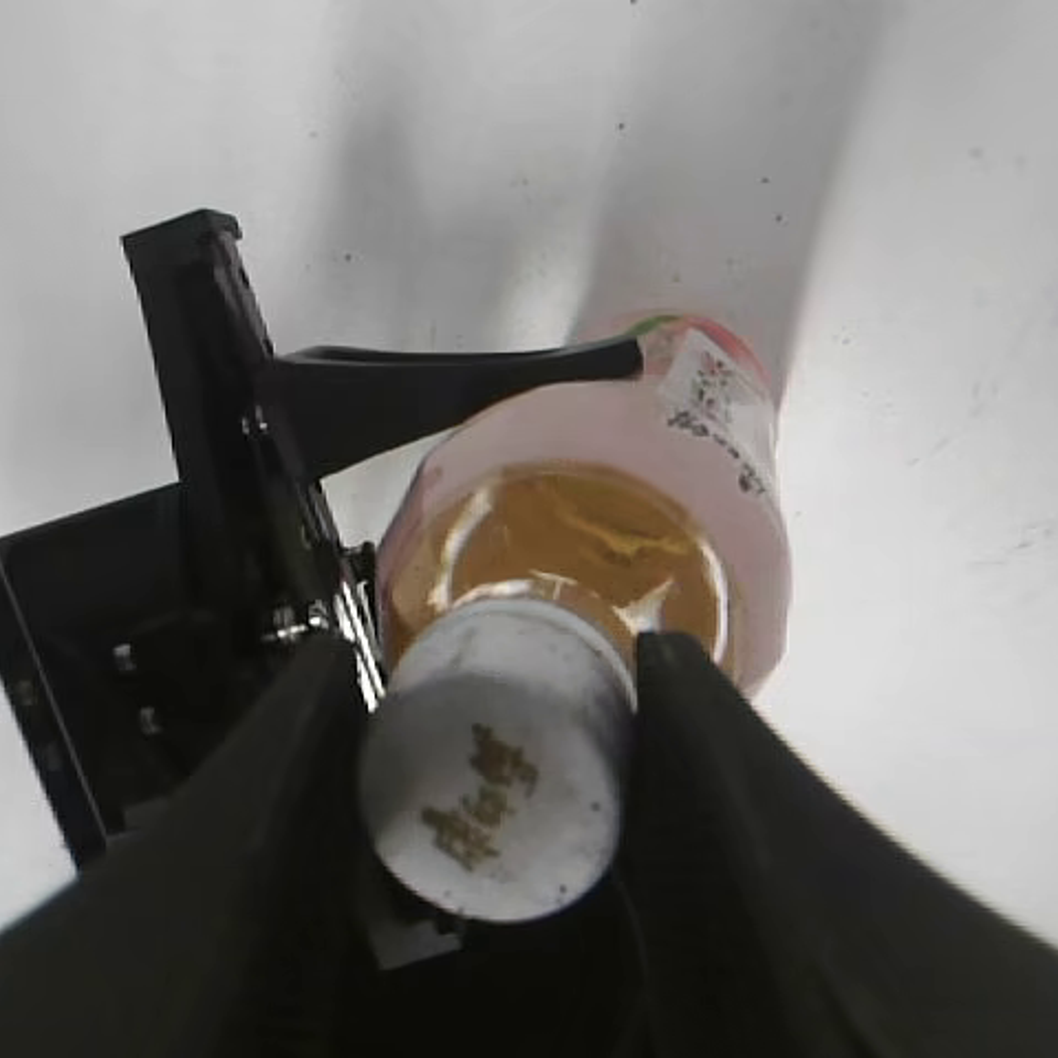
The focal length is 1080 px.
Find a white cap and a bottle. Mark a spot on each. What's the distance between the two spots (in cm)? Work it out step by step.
White cap: at (494, 750), depth ≈ 10.2 cm
Bottle: at (587, 516), depth ≈ 13.7 cm
Offset in the image plane ≈ 2.4 cm
Depth offset = 13.7 - 10.2 = 3.5 cm
Straight-line distance = √(offset in the image plane² + depth offset²) = √(2.4² + 3.5²) = 4.2 cm
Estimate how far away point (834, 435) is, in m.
0.301
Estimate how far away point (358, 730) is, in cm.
10.5
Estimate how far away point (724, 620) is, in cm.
13.6
